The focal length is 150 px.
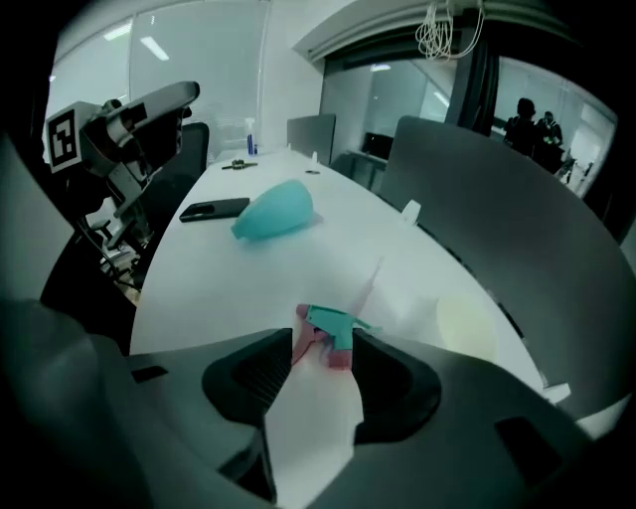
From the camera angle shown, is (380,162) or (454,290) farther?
(380,162)

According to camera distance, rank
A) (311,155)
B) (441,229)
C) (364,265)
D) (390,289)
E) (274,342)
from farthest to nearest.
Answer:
1. (311,155)
2. (441,229)
3. (364,265)
4. (390,289)
5. (274,342)

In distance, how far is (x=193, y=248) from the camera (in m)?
0.221

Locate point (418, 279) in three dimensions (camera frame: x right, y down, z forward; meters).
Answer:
(0.166, 0.040, 0.223)

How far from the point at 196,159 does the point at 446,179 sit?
1.027m

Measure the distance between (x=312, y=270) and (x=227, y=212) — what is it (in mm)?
234

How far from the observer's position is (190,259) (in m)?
0.202

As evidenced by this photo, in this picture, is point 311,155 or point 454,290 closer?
point 454,290

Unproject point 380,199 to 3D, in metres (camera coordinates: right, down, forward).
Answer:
(0.197, -0.182, 0.450)

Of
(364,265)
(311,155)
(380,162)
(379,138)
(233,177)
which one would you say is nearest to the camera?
(364,265)

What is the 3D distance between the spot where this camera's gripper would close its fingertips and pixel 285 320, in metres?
0.065

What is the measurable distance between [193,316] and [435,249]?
451 millimetres

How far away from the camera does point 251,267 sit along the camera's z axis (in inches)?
8.16

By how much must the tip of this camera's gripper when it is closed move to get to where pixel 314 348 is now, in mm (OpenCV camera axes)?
(2, 44, 37)

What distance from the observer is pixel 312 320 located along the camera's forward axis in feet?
0.486

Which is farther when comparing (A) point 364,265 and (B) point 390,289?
(A) point 364,265

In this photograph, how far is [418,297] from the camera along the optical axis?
0.198 m

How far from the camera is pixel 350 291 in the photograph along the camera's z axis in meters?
0.197

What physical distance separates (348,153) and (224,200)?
1.592 m

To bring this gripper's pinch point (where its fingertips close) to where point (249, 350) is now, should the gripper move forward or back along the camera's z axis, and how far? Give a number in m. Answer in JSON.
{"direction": "back", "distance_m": 0.048}

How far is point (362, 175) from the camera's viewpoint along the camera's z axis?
62.75 inches

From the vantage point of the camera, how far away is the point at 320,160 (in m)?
0.708

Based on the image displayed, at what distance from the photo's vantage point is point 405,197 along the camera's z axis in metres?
0.343

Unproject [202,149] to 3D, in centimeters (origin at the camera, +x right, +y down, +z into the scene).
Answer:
(-60.8, -55.3, 57.1)

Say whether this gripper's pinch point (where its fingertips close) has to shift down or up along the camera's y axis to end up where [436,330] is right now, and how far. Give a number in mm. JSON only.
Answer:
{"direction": "down", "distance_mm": 49}

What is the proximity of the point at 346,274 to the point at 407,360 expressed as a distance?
0.169 meters

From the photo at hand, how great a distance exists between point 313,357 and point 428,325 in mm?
157
